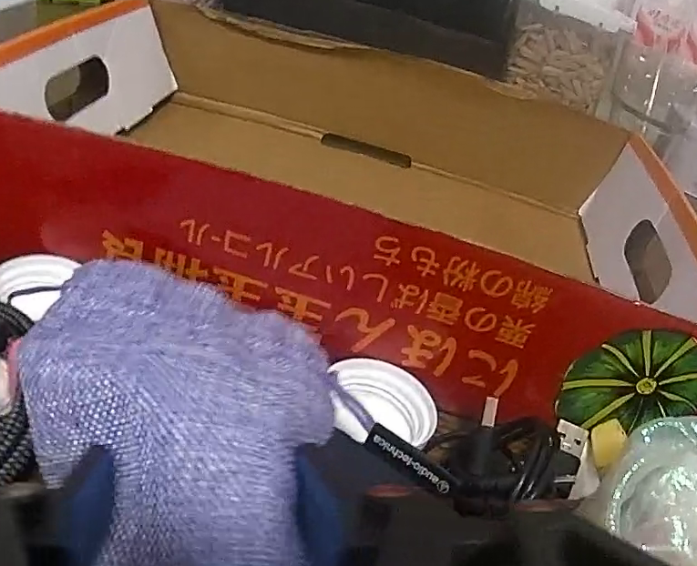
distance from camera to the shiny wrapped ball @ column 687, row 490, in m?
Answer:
0.17
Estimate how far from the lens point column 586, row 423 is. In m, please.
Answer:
0.24
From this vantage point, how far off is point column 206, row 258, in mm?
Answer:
230
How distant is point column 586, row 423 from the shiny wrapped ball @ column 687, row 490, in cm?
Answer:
7
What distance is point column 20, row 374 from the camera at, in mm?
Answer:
167
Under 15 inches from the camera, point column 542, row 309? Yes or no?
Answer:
Yes.
